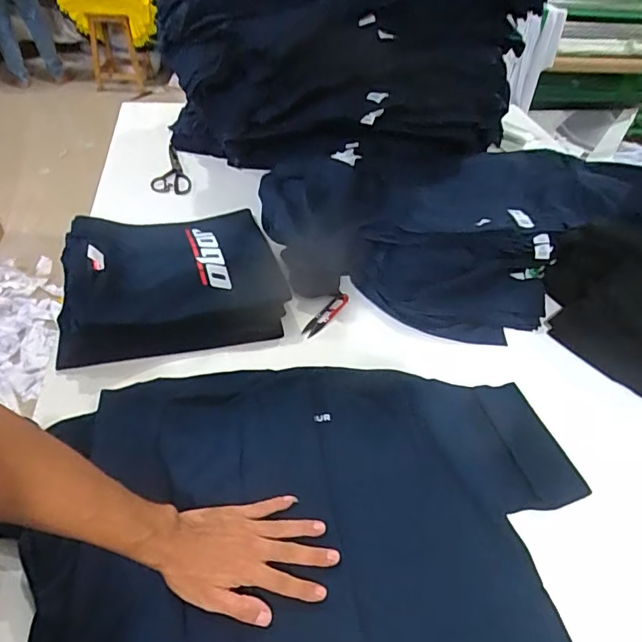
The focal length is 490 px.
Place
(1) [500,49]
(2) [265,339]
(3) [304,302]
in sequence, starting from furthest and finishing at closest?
(1) [500,49]
(3) [304,302]
(2) [265,339]

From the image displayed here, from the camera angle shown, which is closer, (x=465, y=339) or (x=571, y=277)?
(x=465, y=339)

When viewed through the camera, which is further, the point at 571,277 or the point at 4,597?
the point at 571,277

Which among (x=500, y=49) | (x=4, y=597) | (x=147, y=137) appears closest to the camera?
(x=4, y=597)

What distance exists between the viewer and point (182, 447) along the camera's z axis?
64.4cm

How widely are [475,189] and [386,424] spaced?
1.849ft

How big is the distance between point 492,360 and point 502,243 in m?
0.243

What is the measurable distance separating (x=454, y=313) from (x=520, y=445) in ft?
0.839

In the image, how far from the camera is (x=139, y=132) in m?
1.424

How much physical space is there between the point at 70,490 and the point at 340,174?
73.2 centimetres

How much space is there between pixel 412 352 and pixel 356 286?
0.190 m

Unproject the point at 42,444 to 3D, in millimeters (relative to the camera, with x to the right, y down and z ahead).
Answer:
(-234, 104, 416)

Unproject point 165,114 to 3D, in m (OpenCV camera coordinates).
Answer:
(-0.425, -0.564, 1.349)

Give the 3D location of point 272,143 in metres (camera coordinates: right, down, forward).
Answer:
(-0.105, -0.385, 1.067)

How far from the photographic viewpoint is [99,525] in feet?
1.468

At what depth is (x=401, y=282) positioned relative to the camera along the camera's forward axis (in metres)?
0.883

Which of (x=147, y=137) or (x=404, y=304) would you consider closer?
(x=404, y=304)

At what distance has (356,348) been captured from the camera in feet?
2.600

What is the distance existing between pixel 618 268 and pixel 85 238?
2.985 ft

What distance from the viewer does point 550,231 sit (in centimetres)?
89.3

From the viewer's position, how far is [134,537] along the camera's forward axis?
0.473 m

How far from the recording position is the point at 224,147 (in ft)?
3.887

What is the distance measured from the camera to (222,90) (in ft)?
3.457
